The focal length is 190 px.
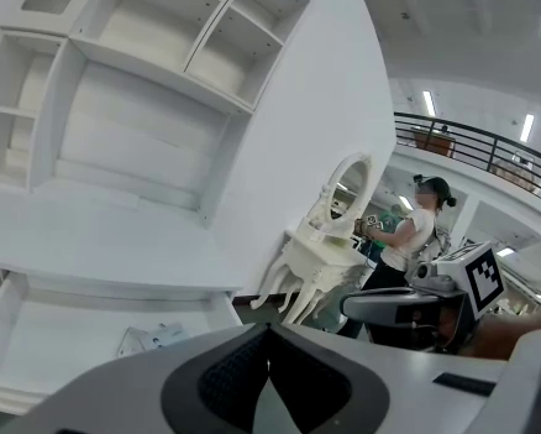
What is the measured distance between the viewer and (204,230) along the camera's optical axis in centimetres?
75.2

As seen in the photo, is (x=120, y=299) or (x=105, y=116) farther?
(x=105, y=116)

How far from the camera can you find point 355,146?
4.810ft

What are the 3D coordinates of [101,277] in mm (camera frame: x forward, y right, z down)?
(289, -345, 118)

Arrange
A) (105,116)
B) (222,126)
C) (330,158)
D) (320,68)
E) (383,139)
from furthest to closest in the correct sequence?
(383,139)
(330,158)
(320,68)
(222,126)
(105,116)

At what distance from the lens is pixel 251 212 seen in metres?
1.159

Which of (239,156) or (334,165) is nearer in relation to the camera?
(239,156)

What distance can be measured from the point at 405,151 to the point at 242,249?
4.169 m

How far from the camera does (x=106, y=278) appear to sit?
0.294 metres

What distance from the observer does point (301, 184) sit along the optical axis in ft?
4.286

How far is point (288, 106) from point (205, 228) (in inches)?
31.94

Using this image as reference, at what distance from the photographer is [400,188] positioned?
178.14 inches

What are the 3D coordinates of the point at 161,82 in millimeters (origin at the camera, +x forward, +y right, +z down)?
(612, -437, -560)

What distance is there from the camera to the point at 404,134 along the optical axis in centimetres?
371.1

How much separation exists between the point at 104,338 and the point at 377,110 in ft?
7.034

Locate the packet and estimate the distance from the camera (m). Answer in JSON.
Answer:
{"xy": [152, 336], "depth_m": 0.338}

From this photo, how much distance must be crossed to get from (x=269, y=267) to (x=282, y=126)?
1045 mm

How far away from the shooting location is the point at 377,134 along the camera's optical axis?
157.2 cm
